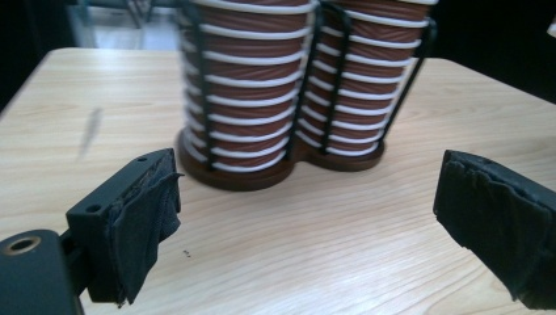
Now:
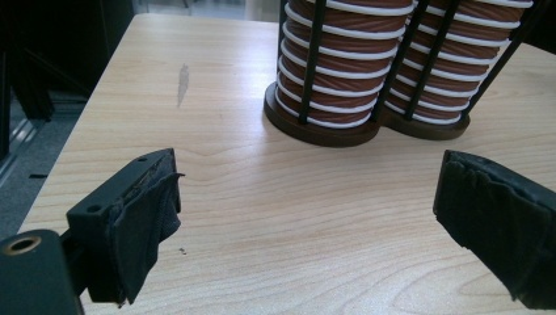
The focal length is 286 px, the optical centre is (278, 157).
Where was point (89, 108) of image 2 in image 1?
out of view
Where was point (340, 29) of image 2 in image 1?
[228, 79]
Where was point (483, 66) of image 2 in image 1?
[386, 100]
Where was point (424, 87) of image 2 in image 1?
[332, 123]
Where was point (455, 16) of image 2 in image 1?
[348, 57]
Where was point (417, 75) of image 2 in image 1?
[326, 110]
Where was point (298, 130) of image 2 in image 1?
[206, 178]
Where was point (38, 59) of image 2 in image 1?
out of view
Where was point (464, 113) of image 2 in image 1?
[380, 141]
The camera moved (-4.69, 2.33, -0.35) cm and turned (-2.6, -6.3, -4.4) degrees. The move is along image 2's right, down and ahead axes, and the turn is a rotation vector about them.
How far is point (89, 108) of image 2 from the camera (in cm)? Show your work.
In image 1: out of view, so can't triangulate
Depth ≈ 22.8 cm
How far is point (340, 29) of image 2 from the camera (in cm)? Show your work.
In image 1: (228, 79)
Lens distortion: small
With the camera's turn undone = (228, 79) rotated by (2.6, 6.3, 4.4) degrees = (266, 63)
Parallax in x = 266 − 340 = -74 px
Pixels from centre = 266 − 278 = -12 px
Depth = (focal length × move right − pixels from centre × move ahead) ÷ parallax = (286 × (-4.69) − (-12) × (-0.35)) ÷ (-74) = (-1341.34 − 4.2) ÷ (-74) = -1345.54 ÷ (-74) = 18.2 cm
